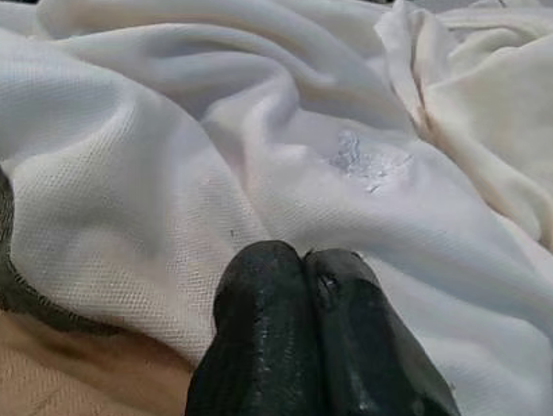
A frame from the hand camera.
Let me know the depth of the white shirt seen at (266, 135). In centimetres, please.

~12.3 cm

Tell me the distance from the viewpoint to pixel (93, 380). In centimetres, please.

~9.2 cm

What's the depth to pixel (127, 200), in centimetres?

~10.4 cm

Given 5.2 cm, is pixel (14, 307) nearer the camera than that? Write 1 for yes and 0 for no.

0

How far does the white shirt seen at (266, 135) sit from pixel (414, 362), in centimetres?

~6.9 cm

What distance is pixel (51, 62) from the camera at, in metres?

~0.111 m

